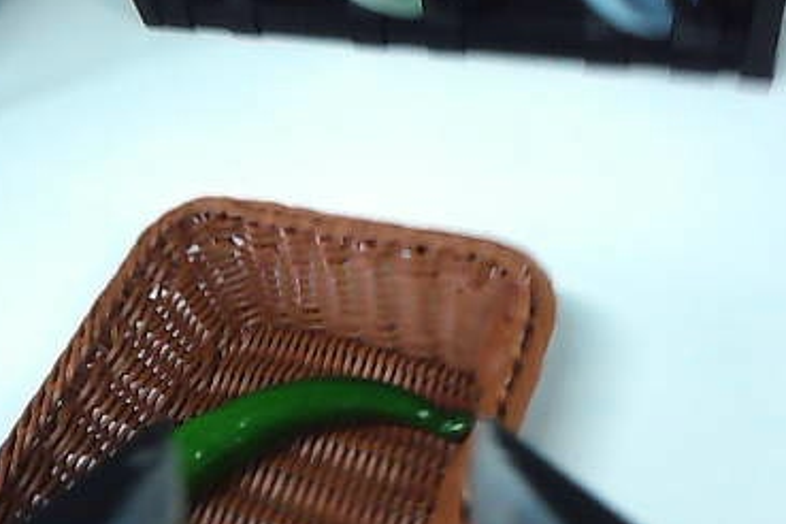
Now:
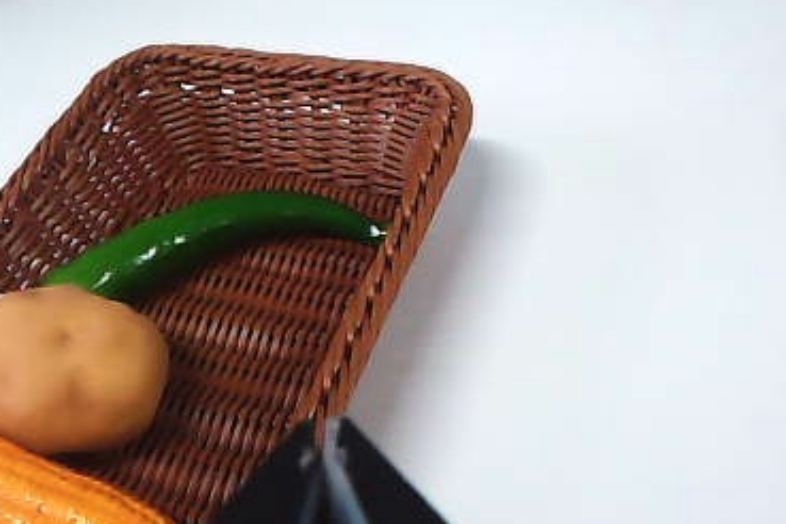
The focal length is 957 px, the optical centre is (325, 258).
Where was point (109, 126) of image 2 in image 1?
[157, 291]
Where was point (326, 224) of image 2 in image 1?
[393, 415]
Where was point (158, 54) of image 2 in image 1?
[208, 209]
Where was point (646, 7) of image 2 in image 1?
[746, 116]
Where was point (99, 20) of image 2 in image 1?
[144, 120]
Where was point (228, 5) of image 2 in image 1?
[280, 104]
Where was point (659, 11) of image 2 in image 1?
[761, 121]
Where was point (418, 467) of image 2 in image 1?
out of view
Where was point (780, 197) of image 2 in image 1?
out of view
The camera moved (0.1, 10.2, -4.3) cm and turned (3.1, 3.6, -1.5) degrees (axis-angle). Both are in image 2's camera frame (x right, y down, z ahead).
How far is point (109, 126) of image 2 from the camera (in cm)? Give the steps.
Same point in image 1: (157, 291)
Lens distortion: small
With the camera's turn undone = (157, 291) rotated by (-3.1, -3.6, 1.5) degrees = (92, 338)
Parallax in y = 338 - 126 = 212 px
Pixels from centre = 338 - 258 = 80 px
Depth = (focal length · move down - pixels from centre · move ahead) / parallax = (957 · 10.2 - 80 · (-4.3)) / 212 = (9761.4 - (-344)) / 212 = 10105.4 / 212 = 47.7 cm
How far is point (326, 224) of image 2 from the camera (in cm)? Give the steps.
Same point in image 1: (393, 415)
Lens distortion: small
With the camera's turn undone = (393, 415) rotated by (-3.1, -3.6, 1.5) degrees = (328, 469)
Parallax in y = 469 - 224 = 245 px
Pixels from centre = 469 - 258 = 211 px
Depth = (focal length · move down - pixels from centre · move ahead) / parallax = (957 · 10.2 - 211 · (-4.3)) / 245 = (9761.4 - (-907.3)) / 245 = 10668.7 / 245 = 43.5 cm
